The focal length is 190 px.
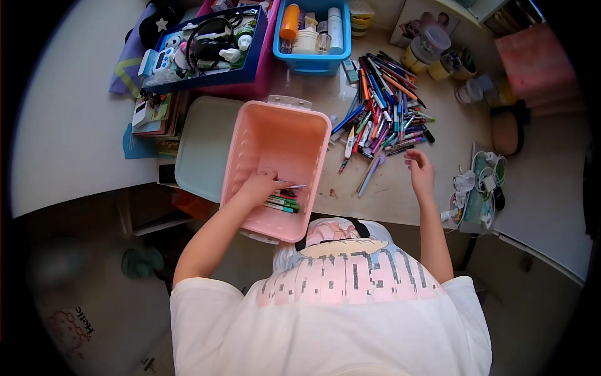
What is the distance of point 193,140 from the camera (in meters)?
0.517

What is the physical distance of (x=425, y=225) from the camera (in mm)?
361

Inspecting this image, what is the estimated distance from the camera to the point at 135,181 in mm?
596

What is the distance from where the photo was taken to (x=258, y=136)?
0.560 metres

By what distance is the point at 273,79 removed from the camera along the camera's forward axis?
0.558 m

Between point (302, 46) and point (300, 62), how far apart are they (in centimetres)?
5.0

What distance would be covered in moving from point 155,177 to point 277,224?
60.4 centimetres

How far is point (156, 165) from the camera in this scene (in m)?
0.627

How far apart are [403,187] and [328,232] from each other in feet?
1.050

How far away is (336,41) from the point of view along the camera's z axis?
0.395 metres

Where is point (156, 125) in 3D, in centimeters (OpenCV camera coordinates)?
(-45.7, -19.6, 43.4)

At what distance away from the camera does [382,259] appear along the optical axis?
0.256 metres

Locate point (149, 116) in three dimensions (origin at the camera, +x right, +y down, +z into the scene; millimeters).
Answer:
(-491, -231, 422)

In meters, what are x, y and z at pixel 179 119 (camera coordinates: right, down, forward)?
(-0.423, -0.236, 0.513)

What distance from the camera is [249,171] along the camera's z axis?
0.522 m

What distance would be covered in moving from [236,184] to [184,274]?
0.260m

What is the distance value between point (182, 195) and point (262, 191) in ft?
3.034

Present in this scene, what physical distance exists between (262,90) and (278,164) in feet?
0.796
